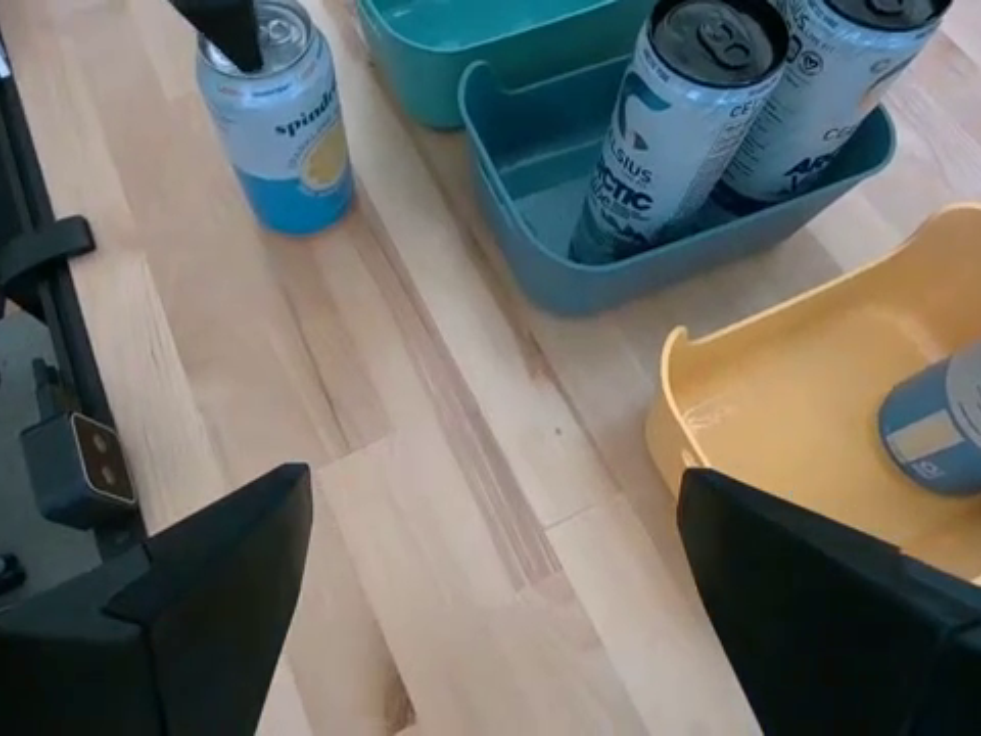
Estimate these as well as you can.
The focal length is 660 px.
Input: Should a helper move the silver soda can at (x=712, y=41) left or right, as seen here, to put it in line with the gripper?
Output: Left
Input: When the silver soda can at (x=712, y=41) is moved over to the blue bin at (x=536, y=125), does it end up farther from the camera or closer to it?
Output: Farther
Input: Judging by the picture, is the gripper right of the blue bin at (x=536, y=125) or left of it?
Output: Left
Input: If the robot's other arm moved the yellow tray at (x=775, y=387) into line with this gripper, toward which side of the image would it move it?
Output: Left
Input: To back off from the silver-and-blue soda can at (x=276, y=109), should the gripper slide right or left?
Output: Right
